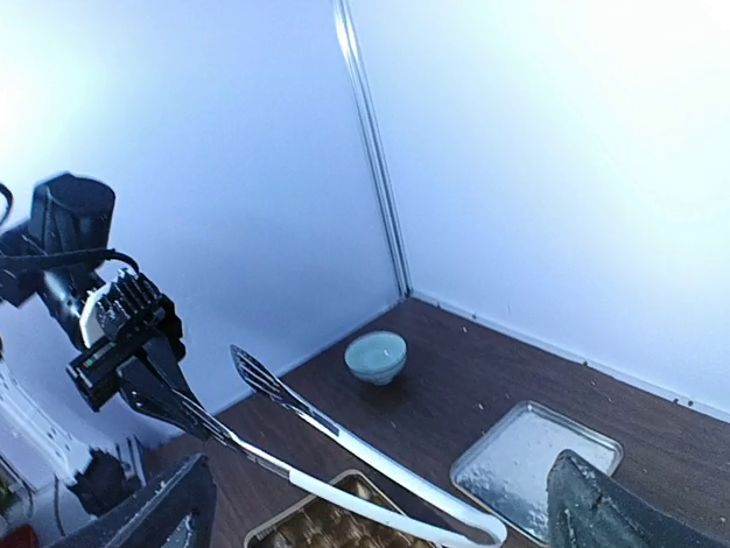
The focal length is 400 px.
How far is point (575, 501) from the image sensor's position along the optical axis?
7.4cm

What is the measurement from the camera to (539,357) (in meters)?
0.65

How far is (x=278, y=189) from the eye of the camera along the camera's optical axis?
2.449 ft

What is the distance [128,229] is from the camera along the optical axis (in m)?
0.60

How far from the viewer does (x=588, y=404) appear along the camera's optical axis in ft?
1.72

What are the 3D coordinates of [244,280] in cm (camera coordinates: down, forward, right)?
(1.3, 75.0, -23.6)

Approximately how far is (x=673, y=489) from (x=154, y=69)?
1005 mm

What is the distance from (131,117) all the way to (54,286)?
425 millimetres

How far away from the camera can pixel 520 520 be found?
0.06m

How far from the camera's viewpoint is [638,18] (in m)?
0.33

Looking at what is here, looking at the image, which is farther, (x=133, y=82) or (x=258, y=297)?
(x=258, y=297)

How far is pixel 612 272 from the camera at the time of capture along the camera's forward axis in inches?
20.45

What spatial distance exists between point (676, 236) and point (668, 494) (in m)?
0.34

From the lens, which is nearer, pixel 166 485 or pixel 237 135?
pixel 166 485

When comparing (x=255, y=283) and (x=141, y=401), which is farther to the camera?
(x=255, y=283)

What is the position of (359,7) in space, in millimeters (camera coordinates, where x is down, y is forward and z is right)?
(-559, 702, -14)

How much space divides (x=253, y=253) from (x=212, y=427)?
53.0 centimetres
